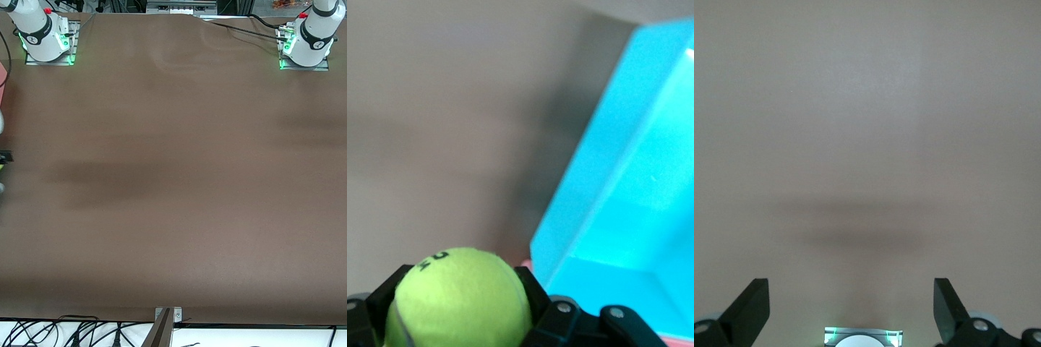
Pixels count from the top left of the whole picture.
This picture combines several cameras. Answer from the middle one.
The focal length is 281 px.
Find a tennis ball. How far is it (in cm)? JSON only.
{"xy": [461, 300], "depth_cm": 10.6}
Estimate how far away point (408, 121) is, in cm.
30.2
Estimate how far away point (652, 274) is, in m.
0.427
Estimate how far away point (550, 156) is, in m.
0.329
